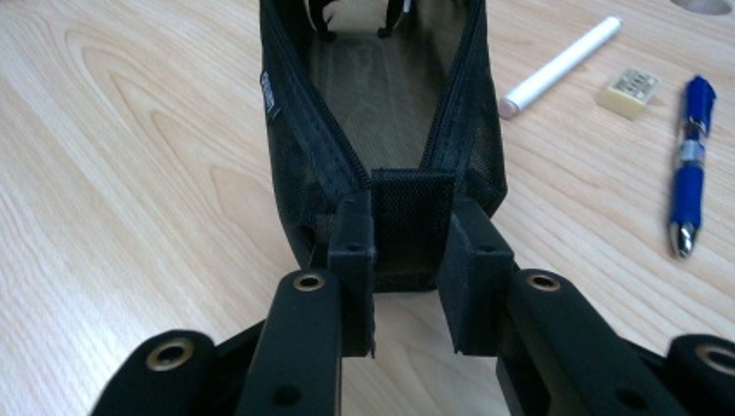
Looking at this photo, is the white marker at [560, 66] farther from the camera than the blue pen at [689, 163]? Yes
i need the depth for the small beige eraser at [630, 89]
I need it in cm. 21.8 cm
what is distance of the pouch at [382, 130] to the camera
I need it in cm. 20.8 cm
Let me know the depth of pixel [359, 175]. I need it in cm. 9.2 cm
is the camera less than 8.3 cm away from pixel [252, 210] No
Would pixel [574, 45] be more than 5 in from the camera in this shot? Yes
